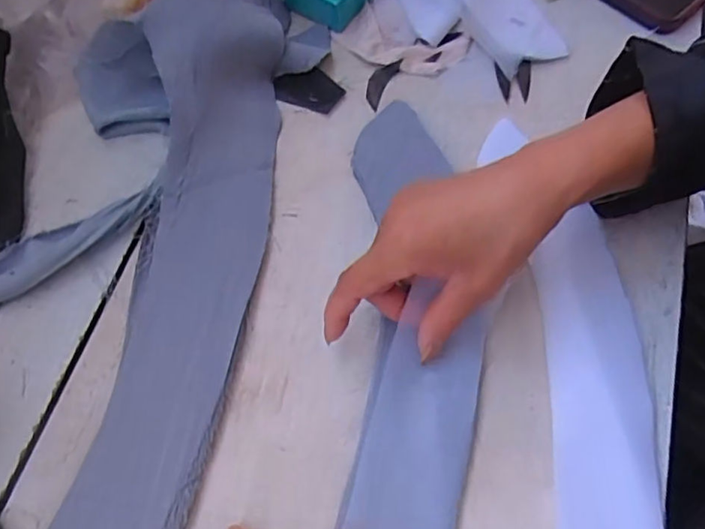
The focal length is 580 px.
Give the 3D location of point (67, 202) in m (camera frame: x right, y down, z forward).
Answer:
(-0.196, -0.042, 0.394)

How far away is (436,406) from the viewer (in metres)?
0.317

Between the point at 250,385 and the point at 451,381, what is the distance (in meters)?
0.115

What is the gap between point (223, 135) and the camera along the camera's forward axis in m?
0.391

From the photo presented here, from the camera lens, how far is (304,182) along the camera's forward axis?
39.5 cm

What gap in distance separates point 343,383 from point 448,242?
110mm

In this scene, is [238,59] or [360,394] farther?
[238,59]

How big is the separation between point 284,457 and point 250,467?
20mm

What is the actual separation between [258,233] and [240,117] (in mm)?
90

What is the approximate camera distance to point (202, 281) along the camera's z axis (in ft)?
1.152

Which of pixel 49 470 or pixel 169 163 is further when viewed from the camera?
pixel 169 163

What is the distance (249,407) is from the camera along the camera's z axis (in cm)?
32.8

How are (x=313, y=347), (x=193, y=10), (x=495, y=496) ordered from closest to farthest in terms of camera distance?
(x=495, y=496), (x=313, y=347), (x=193, y=10)

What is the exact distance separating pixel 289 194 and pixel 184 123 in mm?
82

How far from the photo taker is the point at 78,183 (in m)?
0.398

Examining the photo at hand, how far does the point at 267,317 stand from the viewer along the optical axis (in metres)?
0.353

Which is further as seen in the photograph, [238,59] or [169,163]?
[238,59]

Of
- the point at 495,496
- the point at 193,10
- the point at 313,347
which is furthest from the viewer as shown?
the point at 193,10

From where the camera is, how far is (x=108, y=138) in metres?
0.411

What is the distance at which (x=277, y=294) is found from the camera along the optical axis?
14.17 inches

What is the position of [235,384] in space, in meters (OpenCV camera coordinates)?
(-0.068, 0.070, 0.333)

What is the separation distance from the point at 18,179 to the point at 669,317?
1.407 feet

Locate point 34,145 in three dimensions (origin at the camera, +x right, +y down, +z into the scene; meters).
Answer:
(-0.229, -0.085, 0.412)
